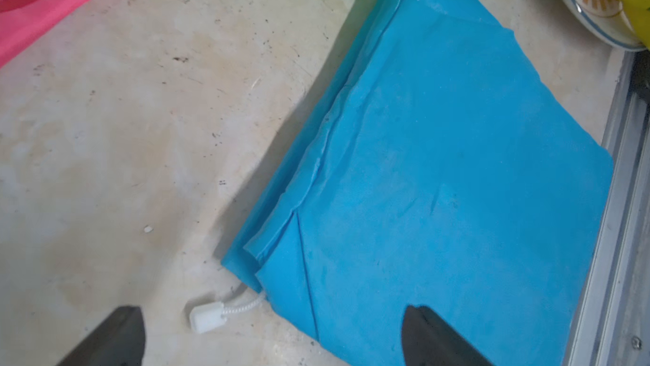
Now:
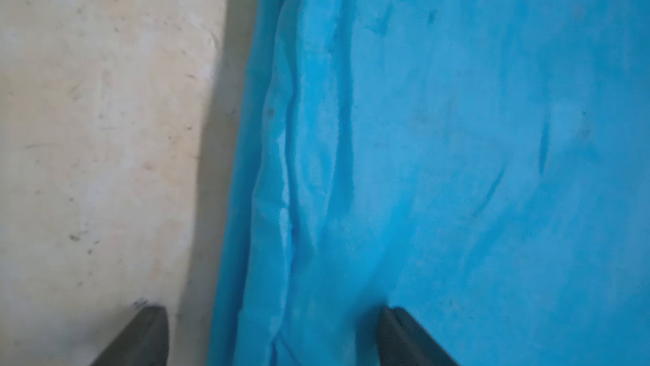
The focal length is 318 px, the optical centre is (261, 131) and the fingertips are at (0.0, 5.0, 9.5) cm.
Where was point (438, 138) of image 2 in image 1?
[389, 170]
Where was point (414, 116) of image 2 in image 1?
[381, 153]
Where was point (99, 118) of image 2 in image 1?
[248, 94]
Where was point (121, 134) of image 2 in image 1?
[253, 105]
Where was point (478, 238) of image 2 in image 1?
[398, 229]
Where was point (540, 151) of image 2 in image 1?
[432, 202]
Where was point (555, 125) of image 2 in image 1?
[440, 193]
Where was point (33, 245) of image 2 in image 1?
[197, 128]
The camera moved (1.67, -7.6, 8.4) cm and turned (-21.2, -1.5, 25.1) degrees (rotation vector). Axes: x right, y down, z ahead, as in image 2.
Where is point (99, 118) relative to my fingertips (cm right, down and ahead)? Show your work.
Same point in image 1: (248, 94)
Lens distortion: small
Without the rotation = (248, 94) rotated by (21.2, 1.5, -25.1) degrees = (211, -24)
Disparity in y = -24 - 118 = -142 px
Pixels from centre = -24 - 131 = -155 px
Depth = (focal length * move down - pixels from centre * move ahead) / disparity = (318 * (-7.6) - (-155) * 8.4) / (-142) = (-2416.8 - (-1302)) / (-142) = -1114.8 / (-142) = 7.9 cm
Right of the camera = (x - centre x) * depth / focal length = (99 - 261) * 7.9 / 318 = -4.0 cm
Down from the camera = (y - centre y) * depth / focal length = (118 - 131) * 7.9 / 318 = -0.3 cm
Offset = (right, down, depth) - fingertips = (-4.0, -0.3, 7.9) - (0.0, 5.0, 9.5) = (-4.0, -5.3, -1.6) cm
Would closing now pinch that exact spot? no
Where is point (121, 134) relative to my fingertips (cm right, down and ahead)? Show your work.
Same point in image 1: (253, 105)
Lens distortion: small
Without the rotation = (253, 105) rotated by (21.2, 1.5, -25.1) degrees = (222, -14)
Disparity in y = -14 - 134 = -148 px
Pixels from centre = -14 - 131 = -145 px
Depth = (focal length * move down - pixels from centre * move ahead) / disparity = (318 * (-7.6) - (-145) * 8.4) / (-148) = (-2416.8 - (-1218)) / (-148) = -1198.8 / (-148) = 8.1 cm
Right of the camera = (x - centre x) * depth / focal length = (121 - 261) * 8.1 / 318 = -3.6 cm
Down from the camera = (y - centre y) * depth / focal length = (134 - 131) * 8.1 / 318 = 0.1 cm
Offset = (right, down, depth) - fingertips = (-3.6, 0.1, 8.1) - (0.0, 5.0, 9.5) = (-3.6, -4.9, -1.4) cm
Would closing now pinch that exact spot? no
